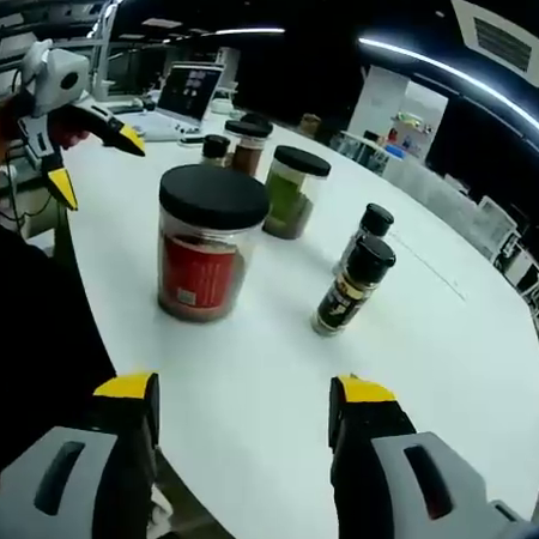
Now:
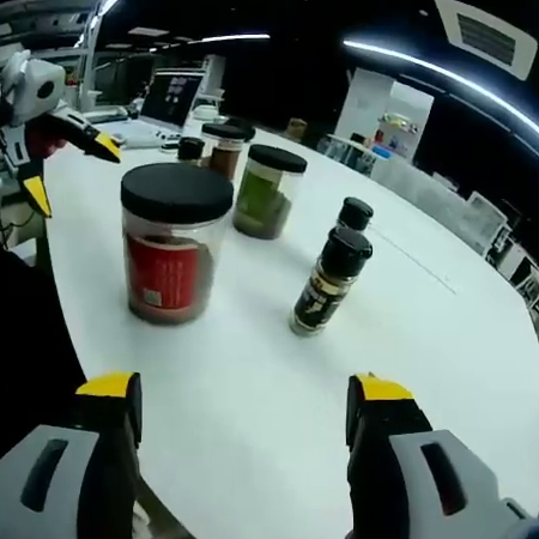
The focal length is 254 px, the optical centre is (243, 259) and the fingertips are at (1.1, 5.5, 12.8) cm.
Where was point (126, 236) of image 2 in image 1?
[163, 237]
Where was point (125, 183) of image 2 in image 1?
[164, 185]
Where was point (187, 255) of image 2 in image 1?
[223, 259]
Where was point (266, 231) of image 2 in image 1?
[288, 231]
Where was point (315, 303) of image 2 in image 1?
[339, 306]
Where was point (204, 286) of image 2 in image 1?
[235, 288]
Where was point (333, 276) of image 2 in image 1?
[358, 281]
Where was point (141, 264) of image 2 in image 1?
[177, 264]
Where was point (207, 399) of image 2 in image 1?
[235, 396]
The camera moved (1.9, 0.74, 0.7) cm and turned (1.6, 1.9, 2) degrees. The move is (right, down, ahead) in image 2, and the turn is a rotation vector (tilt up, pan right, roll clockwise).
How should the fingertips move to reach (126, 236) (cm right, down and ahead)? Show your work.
In image 1: (163, 237)
Lens distortion: too large to triangulate
Estimated depth ≈ 16.3 cm
Right of the camera ≈ -8.1 cm
Down from the camera ≈ -1.6 cm
Offset = (right, down, depth) − fingertips = (-8.1, -1.6, 16.3) − (1.1, 5.5, 12.8) = (-9.2, -7.1, 3.5) cm
If I closed now, would that point be between the fingertips? no
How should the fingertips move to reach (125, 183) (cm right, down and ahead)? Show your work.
In image 1: (164, 185)
Lens distortion: too large to triangulate
Estimated depth ≈ 14.7 cm
Right of the camera ≈ -7.7 cm
Down from the camera ≈ -4.9 cm
Offset = (right, down, depth) − fingertips = (-7.7, -4.9, 14.7) − (1.1, 5.5, 12.8) = (-8.8, -10.4, 1.9) cm
If I closed now, would that point be between the fingertips? no
